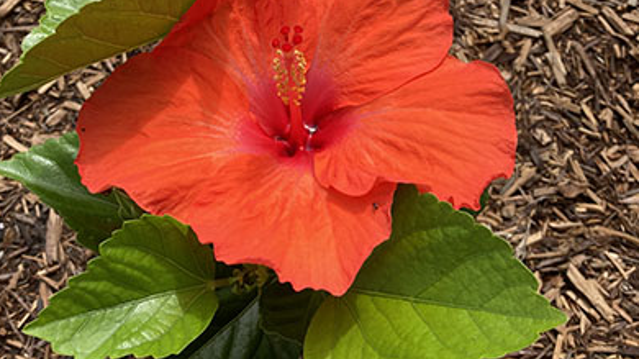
Prompt: The green leaf @ 425,302 from the red hibiscus bloom @ 300,110, distance, in millimetres?
Response: About 80 millimetres.

Prompt: Range to the red hibiscus bloom, in millimetres?
Response: About 498 millimetres.

